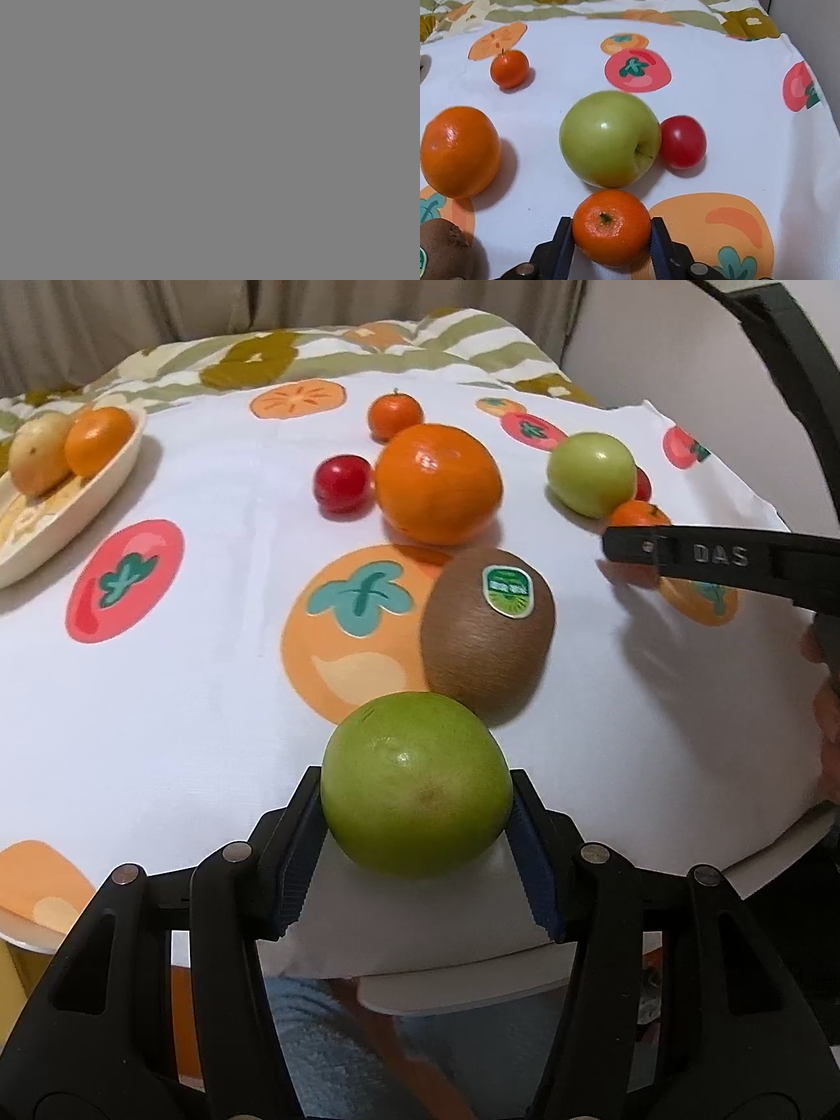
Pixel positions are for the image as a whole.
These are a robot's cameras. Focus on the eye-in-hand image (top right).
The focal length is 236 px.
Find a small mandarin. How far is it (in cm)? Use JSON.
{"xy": [611, 233], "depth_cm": 10.3}
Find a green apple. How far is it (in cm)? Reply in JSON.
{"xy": [608, 139], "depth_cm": 10.8}
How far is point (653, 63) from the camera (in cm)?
19.6
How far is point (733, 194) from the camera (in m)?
0.133
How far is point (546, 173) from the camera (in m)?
0.152
